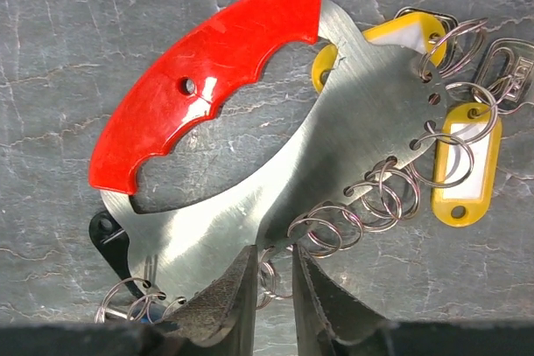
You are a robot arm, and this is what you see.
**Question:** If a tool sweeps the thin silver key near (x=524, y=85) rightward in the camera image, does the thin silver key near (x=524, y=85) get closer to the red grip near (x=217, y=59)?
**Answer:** no

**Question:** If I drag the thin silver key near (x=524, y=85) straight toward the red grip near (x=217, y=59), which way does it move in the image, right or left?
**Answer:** left

